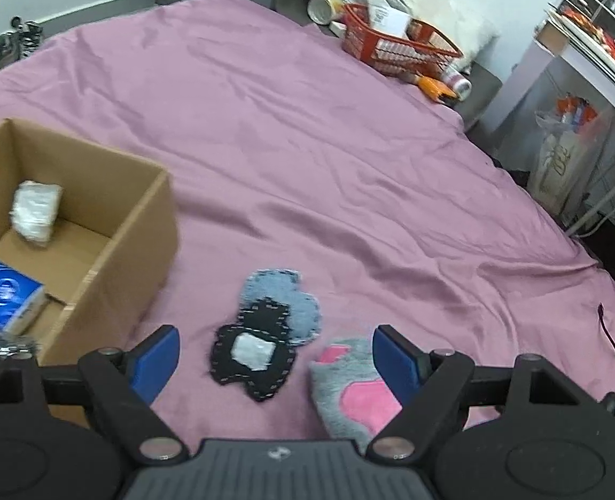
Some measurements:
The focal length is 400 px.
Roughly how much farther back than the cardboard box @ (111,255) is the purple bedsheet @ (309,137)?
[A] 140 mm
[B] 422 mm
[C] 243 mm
C
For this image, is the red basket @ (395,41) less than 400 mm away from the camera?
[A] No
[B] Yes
A
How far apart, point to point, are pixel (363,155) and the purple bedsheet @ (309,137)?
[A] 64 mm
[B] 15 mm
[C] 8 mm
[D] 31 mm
A
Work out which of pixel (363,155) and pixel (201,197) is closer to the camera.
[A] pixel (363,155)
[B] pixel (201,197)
B
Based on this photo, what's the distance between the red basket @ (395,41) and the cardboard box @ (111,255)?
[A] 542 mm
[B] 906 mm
A
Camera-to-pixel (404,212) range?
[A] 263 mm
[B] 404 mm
B
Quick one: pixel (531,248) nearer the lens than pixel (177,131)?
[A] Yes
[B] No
B
